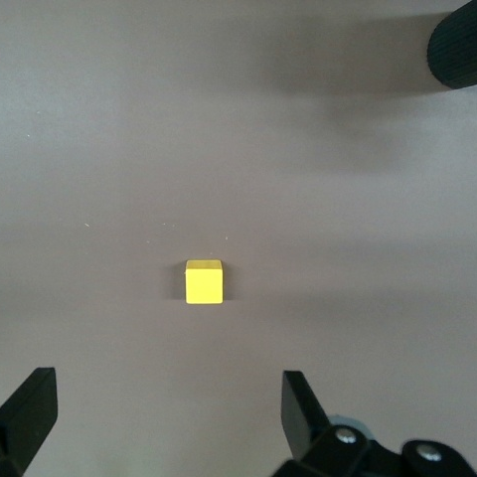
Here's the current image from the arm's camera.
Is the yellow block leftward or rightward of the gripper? right
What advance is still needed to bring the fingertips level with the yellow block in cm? 34.8 cm
